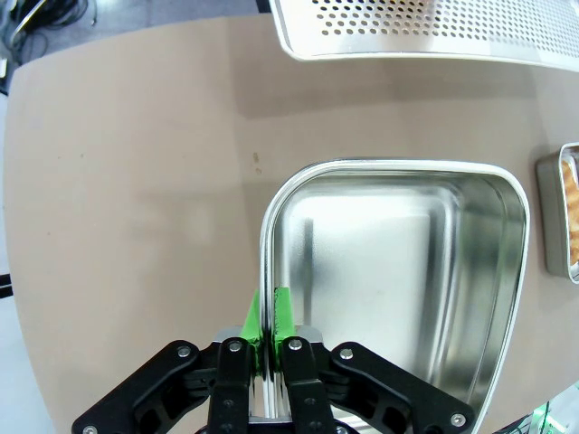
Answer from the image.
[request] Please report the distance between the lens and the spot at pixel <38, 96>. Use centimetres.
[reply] 29.3 centimetres.
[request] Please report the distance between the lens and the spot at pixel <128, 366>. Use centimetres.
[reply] 31.0 centimetres.
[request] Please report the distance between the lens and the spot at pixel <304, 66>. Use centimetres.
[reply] 32.5 centimetres.
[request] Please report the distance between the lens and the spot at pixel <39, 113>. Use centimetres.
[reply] 29.4 centimetres.
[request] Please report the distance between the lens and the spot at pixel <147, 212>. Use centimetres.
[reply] 31.2 centimetres.
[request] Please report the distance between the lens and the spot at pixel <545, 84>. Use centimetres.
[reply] 35.6 centimetres.
